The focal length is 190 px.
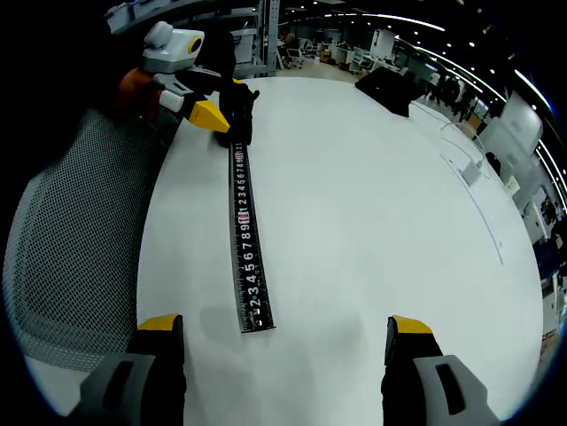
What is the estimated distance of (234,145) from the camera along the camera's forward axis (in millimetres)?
233

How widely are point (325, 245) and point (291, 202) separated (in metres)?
0.059

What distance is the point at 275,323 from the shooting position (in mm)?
135

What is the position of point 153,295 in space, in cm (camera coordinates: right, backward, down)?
(-12.3, -13.5, 6.5)

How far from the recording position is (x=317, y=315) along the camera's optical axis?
141 millimetres

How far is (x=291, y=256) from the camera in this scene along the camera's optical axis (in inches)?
6.57

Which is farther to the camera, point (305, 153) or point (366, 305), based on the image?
point (305, 153)

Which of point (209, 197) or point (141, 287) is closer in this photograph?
point (141, 287)

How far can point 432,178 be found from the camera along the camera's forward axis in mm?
255

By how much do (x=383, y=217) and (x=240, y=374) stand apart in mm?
213

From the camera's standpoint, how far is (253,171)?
0.724 feet

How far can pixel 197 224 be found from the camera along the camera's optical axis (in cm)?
17.7

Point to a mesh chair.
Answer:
(72, 248)

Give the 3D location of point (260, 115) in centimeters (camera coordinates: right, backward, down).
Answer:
(-4.5, -30.1, -20.0)

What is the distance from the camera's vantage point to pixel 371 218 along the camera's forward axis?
195mm

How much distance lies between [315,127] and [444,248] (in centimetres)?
27.5

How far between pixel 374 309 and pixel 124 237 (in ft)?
0.907

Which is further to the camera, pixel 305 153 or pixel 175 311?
pixel 305 153
